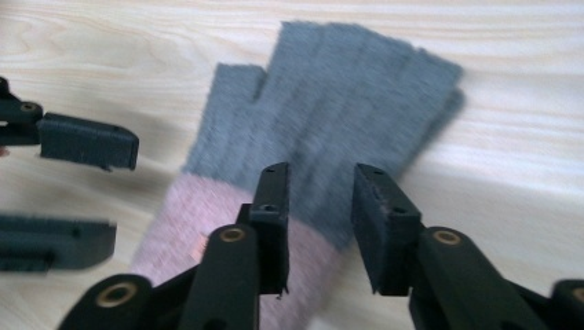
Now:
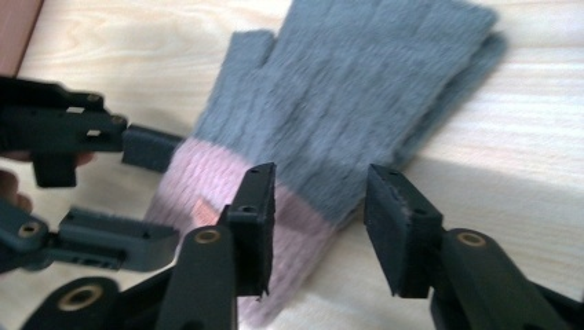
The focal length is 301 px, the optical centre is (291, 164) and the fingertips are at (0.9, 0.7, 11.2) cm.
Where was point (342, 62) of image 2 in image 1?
[336, 103]
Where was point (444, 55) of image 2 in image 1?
[426, 102]
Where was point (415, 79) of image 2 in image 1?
[403, 121]
